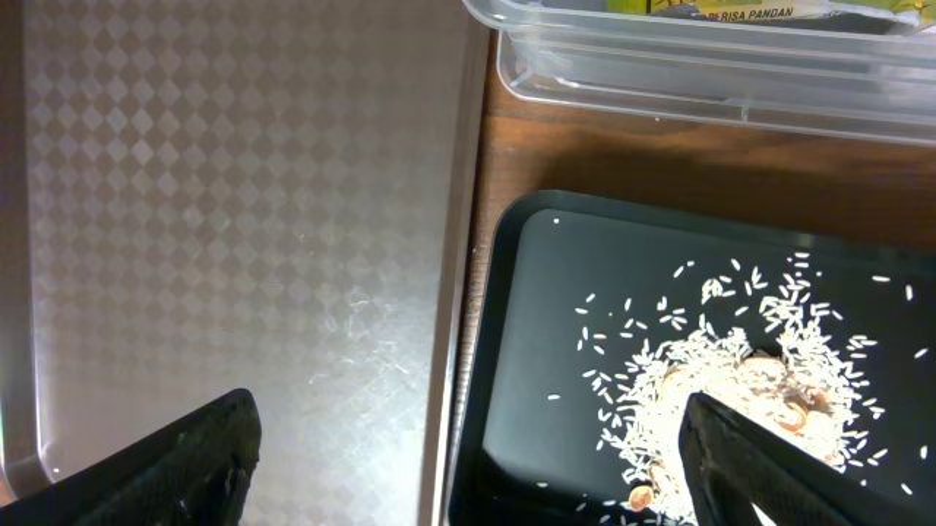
| the black tray at (x=609, y=253) sideways distance from gripper | Right 73 millimeters |
